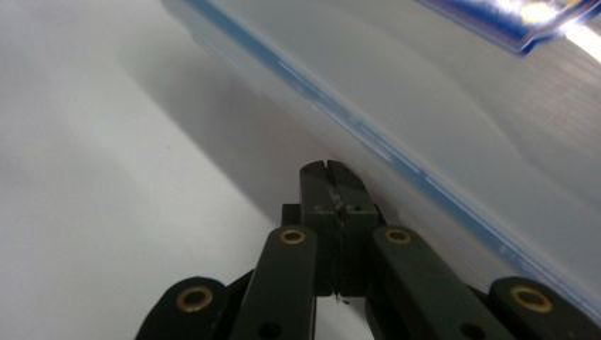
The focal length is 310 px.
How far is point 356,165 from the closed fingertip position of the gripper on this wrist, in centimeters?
2.3

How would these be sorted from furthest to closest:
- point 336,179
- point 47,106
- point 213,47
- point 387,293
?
point 213,47 > point 47,106 > point 336,179 > point 387,293

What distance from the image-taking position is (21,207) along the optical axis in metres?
0.116

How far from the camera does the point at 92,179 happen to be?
0.124 meters

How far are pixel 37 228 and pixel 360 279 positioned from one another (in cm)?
11.7

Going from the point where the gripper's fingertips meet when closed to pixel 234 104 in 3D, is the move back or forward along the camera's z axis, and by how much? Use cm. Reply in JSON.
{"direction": "forward", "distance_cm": 3.5}

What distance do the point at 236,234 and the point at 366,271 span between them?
5.7 centimetres

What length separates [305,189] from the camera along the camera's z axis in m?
0.090

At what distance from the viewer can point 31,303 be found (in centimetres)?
10.1

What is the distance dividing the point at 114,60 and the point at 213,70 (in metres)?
0.051

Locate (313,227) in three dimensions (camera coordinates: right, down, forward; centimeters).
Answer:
(0.4, 1.5, 7.8)

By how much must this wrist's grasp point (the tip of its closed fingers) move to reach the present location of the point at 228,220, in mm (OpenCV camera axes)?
(-36, 13, 7)

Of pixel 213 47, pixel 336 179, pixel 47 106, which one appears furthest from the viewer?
pixel 213 47

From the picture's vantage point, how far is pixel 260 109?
14.7 cm

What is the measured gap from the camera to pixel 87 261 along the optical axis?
109mm

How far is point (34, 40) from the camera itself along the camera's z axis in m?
0.158

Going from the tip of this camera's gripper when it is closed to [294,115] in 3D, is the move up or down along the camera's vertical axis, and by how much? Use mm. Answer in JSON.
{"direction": "up", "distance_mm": 31}

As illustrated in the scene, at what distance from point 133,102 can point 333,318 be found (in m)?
0.128

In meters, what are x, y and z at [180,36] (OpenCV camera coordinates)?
(-0.066, -0.073, 0.168)

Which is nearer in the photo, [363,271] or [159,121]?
[363,271]

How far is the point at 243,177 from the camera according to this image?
0.424 feet

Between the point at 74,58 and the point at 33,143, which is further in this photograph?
the point at 74,58

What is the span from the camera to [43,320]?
0.099 meters

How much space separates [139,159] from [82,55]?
0.242 ft

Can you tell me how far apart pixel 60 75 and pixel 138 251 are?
0.102 m

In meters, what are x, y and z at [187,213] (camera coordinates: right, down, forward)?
(-0.044, 0.017, 0.120)

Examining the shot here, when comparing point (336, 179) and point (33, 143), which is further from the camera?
point (33, 143)
